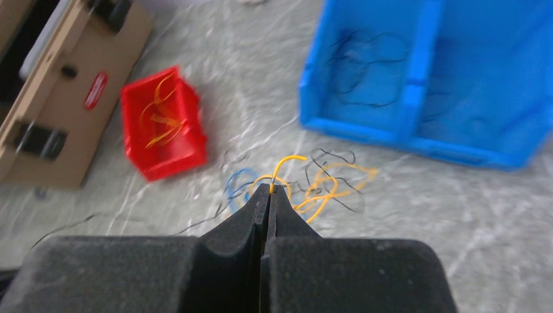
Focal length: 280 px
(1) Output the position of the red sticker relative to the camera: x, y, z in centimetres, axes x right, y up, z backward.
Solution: (-35.9, 14.5, -55.6)
